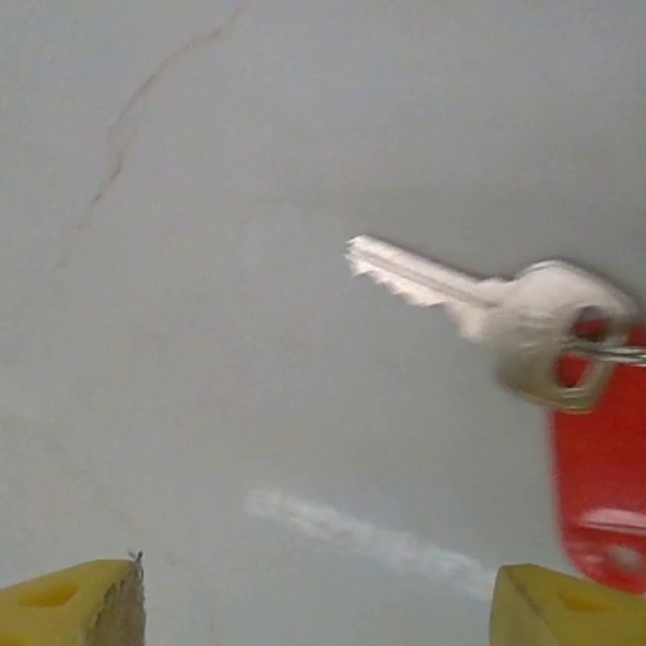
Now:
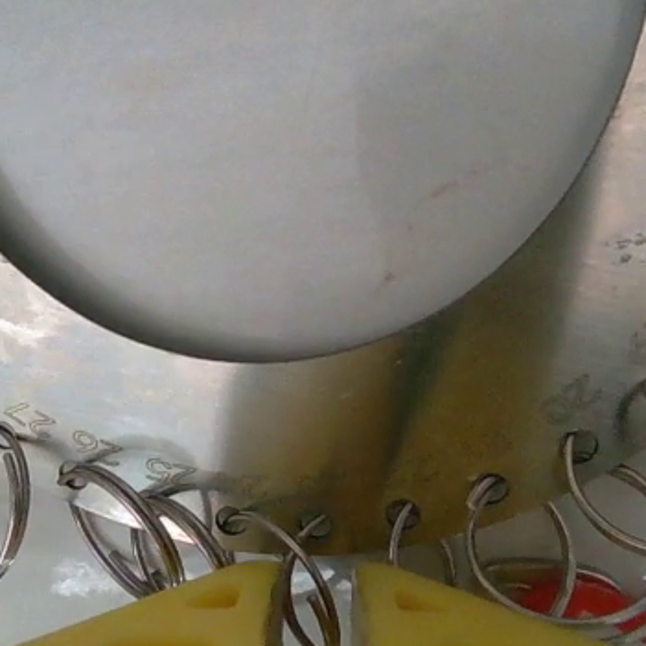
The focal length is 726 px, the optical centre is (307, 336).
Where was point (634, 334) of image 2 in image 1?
out of view
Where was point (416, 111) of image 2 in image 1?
out of view
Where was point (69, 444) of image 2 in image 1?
out of view
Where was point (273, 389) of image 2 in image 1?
out of view
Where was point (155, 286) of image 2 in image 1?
out of view
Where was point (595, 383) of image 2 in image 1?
out of view
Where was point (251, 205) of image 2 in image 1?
out of view
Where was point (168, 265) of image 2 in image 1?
out of view
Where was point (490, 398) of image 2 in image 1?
out of view
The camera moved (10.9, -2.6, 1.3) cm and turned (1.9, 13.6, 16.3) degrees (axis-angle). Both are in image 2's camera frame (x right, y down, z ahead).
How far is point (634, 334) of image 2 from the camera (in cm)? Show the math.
Match in image 1: out of view, so can't triangulate
Estimated depth ~ 8.5 cm
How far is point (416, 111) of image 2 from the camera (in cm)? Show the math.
Match in image 1: out of view, so can't triangulate
Estimated depth ~ 8.3 cm
